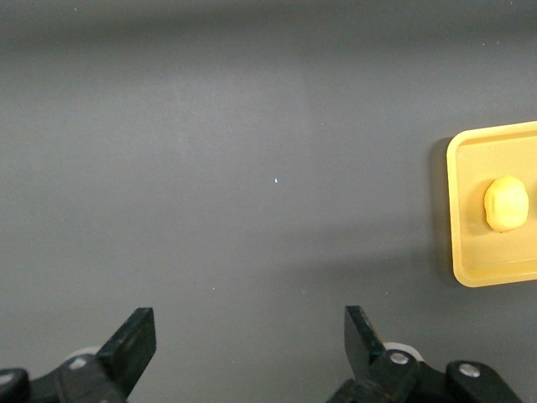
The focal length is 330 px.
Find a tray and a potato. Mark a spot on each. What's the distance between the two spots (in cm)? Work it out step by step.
Tray: pixel (466, 211), depth ~ 55.6 cm
Potato: pixel (505, 204), depth ~ 50.8 cm
Offset across the image ~ 3.4 cm
Depth offset = 55.6 - 50.8 = 4.8 cm
Distance = sqrt(offset across the image**2 + depth offset**2) = sqrt(3.4**2 + 4.8**2) = 5.9 cm
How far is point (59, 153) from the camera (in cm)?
54.8
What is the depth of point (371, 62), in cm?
53.0
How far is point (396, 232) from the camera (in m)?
0.565
